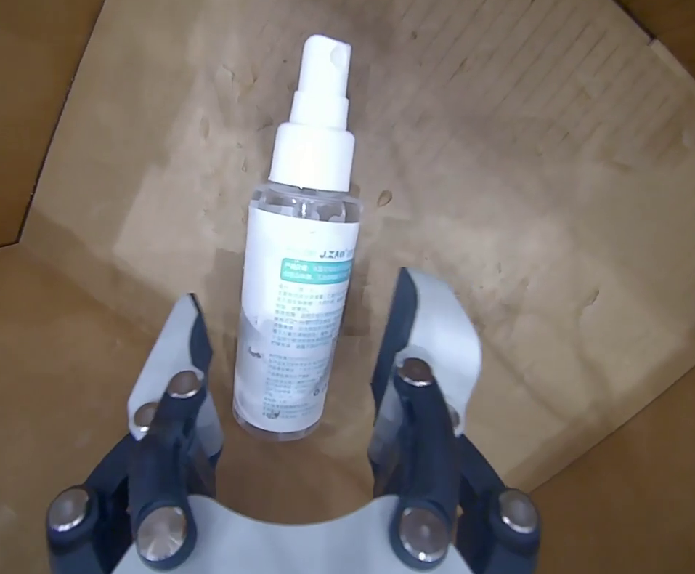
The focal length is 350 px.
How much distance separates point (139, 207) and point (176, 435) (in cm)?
11.7

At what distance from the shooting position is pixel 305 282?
0.397ft

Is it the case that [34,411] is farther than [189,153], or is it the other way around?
[189,153]

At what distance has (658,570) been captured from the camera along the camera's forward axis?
126mm

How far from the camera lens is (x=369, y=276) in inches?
6.12

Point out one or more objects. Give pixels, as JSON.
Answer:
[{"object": "clear spray bottle", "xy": [298, 301]}]

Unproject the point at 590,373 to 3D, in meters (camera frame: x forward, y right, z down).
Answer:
(0.167, 0.109, 0.040)

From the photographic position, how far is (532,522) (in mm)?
74

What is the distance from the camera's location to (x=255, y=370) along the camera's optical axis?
0.436 feet

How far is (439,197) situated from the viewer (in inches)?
5.69

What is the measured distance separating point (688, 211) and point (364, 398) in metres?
0.157

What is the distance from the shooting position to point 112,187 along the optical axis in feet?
0.481

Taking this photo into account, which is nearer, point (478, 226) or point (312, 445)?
point (478, 226)

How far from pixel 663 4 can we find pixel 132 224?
0.209 meters

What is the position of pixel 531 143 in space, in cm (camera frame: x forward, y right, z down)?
(13.8, 7.0, -5.3)

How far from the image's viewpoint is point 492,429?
17.8 centimetres

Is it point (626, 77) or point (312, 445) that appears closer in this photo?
point (626, 77)

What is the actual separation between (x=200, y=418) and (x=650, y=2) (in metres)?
0.176
